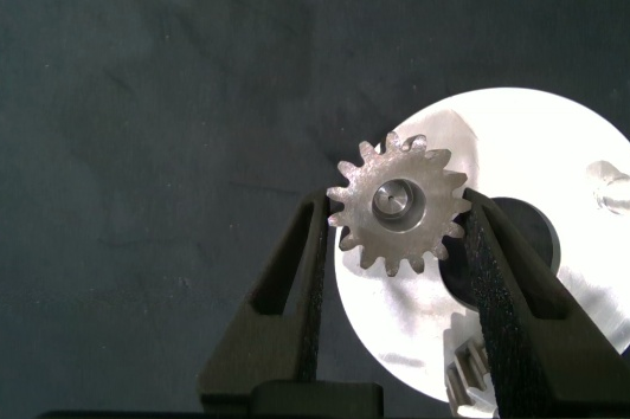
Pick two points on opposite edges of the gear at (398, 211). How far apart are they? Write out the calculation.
Physical size: about 3.6 cm
Edges: (389, 134), (404, 258)
Apparent size = sqrt((404 - 389)^2 + (258 - 134)^2) = 125 px
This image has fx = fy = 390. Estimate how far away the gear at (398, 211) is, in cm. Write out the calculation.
Distance = focal length * physical size / apparent size = 390 * 3.6 / 125 = 11.2 cm
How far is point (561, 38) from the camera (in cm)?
15.4
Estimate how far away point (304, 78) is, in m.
0.16
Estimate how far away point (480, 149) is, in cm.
15.2
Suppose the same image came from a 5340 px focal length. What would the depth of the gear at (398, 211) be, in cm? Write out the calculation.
Distance = focal length * physical size / apparent size = 5340 * 3.6 / 125 = 153.8 cm
